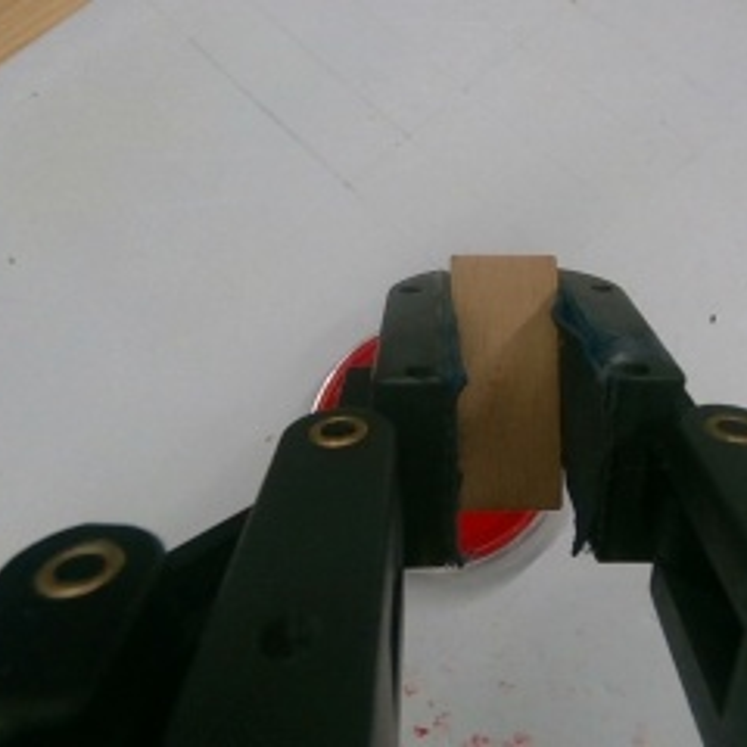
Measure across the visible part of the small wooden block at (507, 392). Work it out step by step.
Physical span ≈ 3.9 cm
Endpoints: (505, 256), (509, 508)
Span in the image = √((509 − 505)² + (508 − 256)²) = 252 px
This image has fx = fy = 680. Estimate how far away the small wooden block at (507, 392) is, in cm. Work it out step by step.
Depth = focal length × physical span / span in the image = 680 × 3.9 / 252 = 10.5 cm
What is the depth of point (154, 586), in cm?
6.0
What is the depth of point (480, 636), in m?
0.198
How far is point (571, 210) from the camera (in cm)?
24.1
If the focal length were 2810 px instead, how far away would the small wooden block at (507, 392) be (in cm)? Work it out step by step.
Depth = focal length × physical span / span in the image = 2810 × 3.9 / 252 = 43.5 cm
